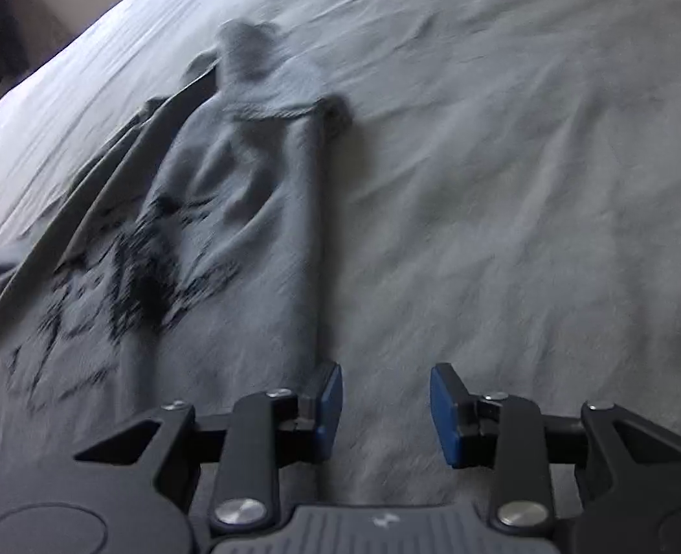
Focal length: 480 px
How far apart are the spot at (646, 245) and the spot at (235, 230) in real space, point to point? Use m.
0.205

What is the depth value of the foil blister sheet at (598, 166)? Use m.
Not found

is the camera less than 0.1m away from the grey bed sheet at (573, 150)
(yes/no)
No

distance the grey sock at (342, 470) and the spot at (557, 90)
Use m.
Grey sock not visible

